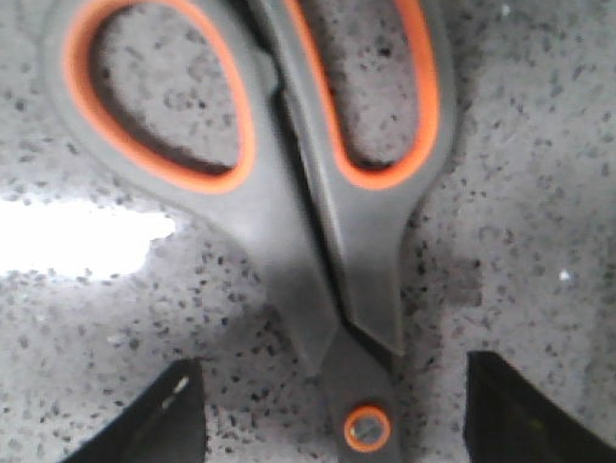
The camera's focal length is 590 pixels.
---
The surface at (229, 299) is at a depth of 14 cm.
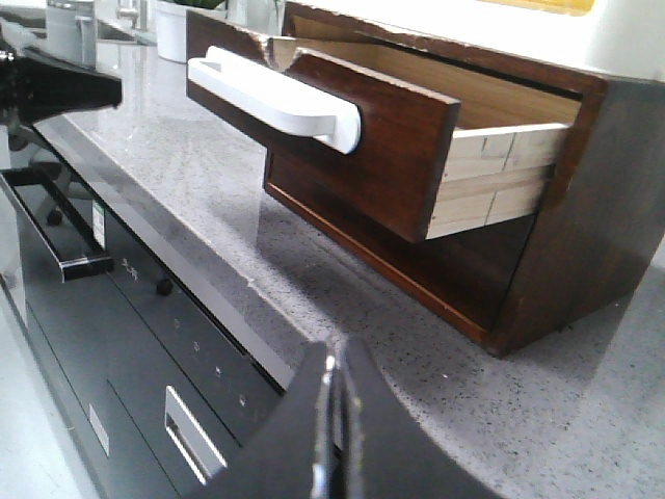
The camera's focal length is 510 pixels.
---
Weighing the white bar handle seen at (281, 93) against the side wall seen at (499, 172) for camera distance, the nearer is the side wall.
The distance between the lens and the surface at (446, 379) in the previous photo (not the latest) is 15 cm.
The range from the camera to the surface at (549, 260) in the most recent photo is 36 cm.
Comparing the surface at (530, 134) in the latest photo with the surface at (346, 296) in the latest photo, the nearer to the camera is the surface at (530, 134) in the latest photo.
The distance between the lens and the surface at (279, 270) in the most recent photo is 46 cm.
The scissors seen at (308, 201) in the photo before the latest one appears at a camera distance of 13 cm.
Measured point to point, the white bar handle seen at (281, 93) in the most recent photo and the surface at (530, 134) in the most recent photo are 16 cm apart.
